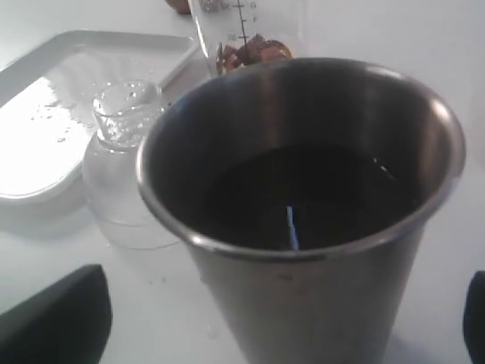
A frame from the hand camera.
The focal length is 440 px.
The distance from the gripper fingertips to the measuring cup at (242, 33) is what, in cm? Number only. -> 23.6
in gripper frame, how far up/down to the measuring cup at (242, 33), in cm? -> 7.2 up
